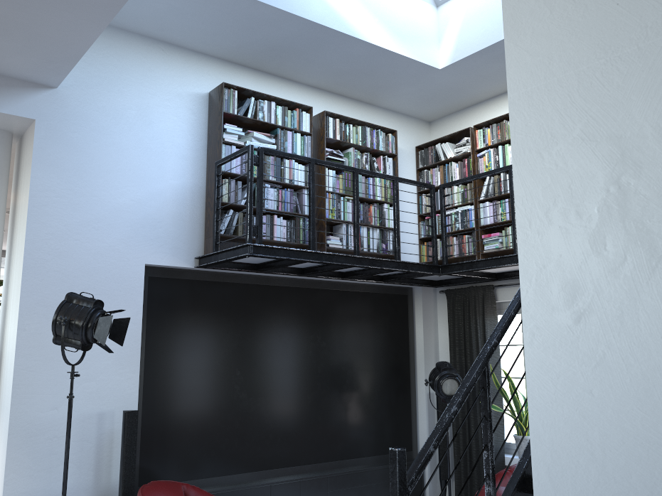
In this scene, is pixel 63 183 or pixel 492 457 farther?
pixel 63 183

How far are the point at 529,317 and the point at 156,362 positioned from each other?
4.77 metres

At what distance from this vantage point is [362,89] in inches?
274

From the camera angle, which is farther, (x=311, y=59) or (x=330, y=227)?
(x=330, y=227)

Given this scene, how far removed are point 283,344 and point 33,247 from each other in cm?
254

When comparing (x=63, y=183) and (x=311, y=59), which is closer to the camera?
(x=63, y=183)

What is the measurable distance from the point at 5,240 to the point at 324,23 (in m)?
7.52

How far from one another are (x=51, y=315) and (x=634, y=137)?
474 centimetres

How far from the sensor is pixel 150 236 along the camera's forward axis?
5.49 meters

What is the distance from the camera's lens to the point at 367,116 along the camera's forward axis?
24.0ft

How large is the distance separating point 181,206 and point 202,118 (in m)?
0.91

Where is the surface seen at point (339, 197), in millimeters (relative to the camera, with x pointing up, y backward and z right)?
(520, -6522, 88)

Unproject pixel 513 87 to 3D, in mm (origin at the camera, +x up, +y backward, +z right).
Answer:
(329, -1292, 375)

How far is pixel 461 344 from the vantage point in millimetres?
7139

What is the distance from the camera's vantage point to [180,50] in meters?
5.91

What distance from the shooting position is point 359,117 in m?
7.23

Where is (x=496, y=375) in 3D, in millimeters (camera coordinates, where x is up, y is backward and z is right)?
(-1346, -6734, 1748)

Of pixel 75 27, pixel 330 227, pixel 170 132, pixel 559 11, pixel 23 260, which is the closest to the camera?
pixel 559 11

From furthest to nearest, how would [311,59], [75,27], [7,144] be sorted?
[311,59] → [7,144] → [75,27]

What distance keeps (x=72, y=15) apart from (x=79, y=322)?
80.6 inches

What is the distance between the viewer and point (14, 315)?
16.0 feet

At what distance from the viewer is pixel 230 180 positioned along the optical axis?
5400 mm

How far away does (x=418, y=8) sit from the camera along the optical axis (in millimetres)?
6383
